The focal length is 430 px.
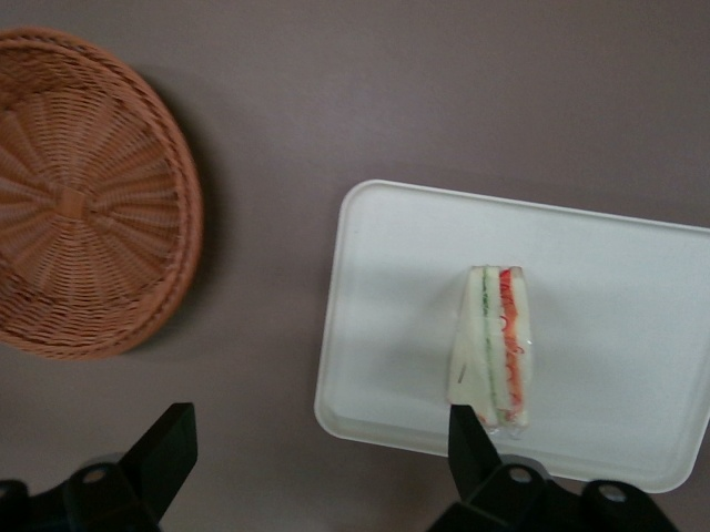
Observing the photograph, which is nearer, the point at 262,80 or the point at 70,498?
the point at 70,498

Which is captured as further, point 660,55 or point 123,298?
point 123,298

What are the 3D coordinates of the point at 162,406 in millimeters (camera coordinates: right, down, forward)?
(-215, 148, 472)

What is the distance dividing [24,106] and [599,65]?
531 mm

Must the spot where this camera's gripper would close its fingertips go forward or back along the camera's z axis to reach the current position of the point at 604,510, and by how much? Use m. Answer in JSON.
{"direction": "back", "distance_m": 0.074}

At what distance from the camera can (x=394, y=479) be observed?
46.3 centimetres

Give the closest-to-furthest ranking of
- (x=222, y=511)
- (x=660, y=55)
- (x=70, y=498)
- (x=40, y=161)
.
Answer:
(x=70, y=498)
(x=660, y=55)
(x=40, y=161)
(x=222, y=511)

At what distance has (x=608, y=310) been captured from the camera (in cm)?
40.7

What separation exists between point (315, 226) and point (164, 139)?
151mm

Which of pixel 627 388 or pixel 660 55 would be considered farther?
pixel 627 388

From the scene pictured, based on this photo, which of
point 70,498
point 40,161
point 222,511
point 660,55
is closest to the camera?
point 70,498

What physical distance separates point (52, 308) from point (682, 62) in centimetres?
63.6

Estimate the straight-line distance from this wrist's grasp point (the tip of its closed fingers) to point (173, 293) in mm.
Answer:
272

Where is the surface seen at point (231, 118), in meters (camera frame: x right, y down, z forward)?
(-0.120, -0.146, 0.407)

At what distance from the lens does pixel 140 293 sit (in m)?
0.43

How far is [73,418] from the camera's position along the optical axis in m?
0.48

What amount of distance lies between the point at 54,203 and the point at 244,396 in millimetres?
272

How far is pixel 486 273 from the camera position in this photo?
1.338 feet

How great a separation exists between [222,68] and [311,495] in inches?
17.82

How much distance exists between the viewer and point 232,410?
46.5 cm

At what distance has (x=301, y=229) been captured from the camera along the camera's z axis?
0.42 meters

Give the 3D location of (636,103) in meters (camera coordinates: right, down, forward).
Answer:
(0.244, -0.148, 0.375)

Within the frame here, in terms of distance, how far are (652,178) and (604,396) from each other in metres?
0.21

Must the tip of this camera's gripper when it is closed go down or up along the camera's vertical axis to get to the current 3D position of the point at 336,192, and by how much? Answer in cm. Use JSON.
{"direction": "up", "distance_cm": 12.8}

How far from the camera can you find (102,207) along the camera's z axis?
0.42 m

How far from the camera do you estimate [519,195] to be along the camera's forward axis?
1.304 ft

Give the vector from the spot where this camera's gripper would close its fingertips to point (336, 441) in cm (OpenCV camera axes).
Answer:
(-1.1, 13.0, 29.8)
